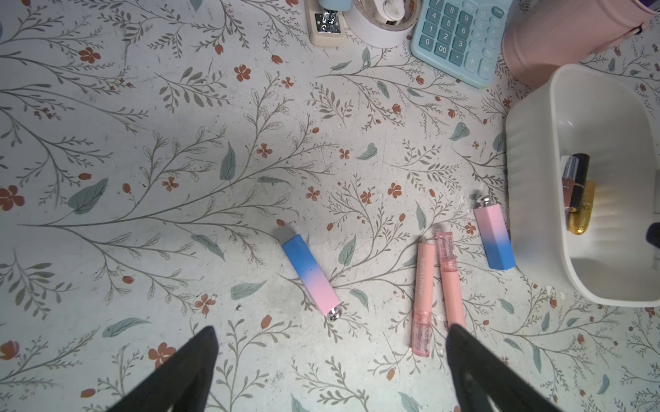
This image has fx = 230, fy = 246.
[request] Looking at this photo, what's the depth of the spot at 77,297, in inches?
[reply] 7.0
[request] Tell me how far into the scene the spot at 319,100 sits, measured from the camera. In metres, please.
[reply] 0.250
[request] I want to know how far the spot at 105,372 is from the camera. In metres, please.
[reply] 0.176
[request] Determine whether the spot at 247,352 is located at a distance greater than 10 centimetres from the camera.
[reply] Yes.
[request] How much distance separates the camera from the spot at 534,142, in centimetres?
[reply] 25.6
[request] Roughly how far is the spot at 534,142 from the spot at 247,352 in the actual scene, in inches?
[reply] 14.0
